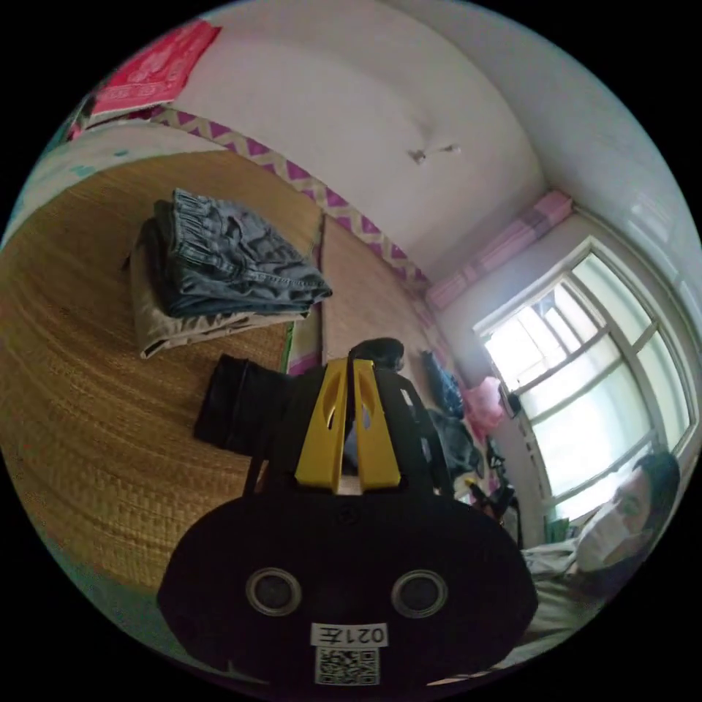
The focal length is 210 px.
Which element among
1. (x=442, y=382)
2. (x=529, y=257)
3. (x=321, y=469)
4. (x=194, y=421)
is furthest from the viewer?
(x=529, y=257)

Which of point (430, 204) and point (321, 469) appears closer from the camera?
point (321, 469)

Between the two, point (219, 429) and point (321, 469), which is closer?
point (321, 469)

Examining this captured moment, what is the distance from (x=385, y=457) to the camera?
0.222 feet

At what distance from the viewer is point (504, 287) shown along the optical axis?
5.078 ft

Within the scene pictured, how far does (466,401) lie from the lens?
1.22 metres

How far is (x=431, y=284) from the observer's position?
2.13 metres

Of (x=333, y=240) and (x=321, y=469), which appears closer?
(x=321, y=469)

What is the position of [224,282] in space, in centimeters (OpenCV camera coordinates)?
(-19.2, -10.8, 26.0)

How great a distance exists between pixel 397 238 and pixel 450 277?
2.135 ft

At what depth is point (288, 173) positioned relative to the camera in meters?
1.13

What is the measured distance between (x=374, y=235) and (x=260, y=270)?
1.69m

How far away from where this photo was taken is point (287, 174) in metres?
1.14

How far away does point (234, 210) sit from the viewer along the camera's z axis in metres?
0.34

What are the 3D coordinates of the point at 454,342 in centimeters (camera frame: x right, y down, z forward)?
(92.9, -12.1, 179.1)

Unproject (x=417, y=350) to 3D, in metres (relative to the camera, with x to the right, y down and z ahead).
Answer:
(0.328, -0.026, 1.052)

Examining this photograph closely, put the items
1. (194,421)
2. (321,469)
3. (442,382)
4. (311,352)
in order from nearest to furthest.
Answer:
1. (321,469)
2. (194,421)
3. (311,352)
4. (442,382)

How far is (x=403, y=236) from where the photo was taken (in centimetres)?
170.4

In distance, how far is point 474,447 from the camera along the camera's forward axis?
856 millimetres

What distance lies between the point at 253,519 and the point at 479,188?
7.512 feet

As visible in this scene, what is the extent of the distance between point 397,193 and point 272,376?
178.3 centimetres

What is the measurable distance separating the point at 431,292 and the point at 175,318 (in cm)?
211.5

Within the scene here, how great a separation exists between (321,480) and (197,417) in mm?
271
